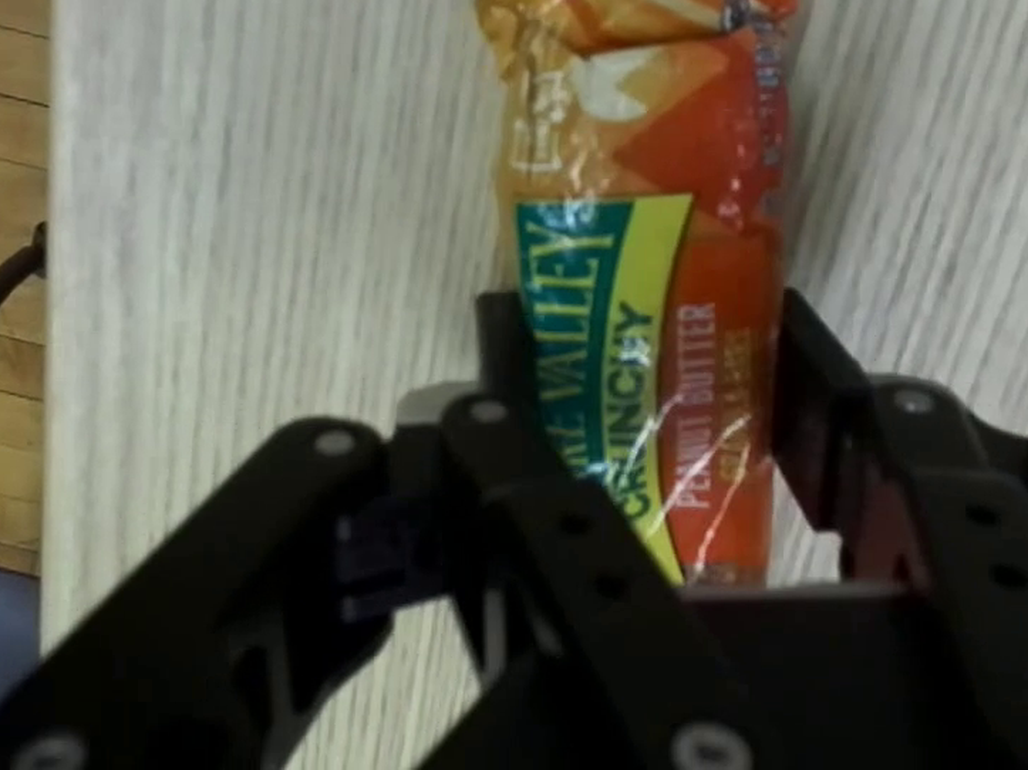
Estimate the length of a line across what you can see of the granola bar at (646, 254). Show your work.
Actual size: about 4.0 cm
Edges: (504, 244), (780, 265)
Size in the image = sqrt((780 - 504)^2 + (265 - 244)^2) = 277 px
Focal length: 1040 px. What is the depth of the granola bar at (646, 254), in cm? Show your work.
Distance = focal length * actual size / size in the image = 1040 * 4.0 / 277 = 15.0 cm
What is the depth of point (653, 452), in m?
0.15
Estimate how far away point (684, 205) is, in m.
0.14
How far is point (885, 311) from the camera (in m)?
0.18
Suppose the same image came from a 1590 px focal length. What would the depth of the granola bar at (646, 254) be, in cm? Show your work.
Distance = focal length * actual size / size in the image = 1590 * 4.0 / 277 = 23.0 cm
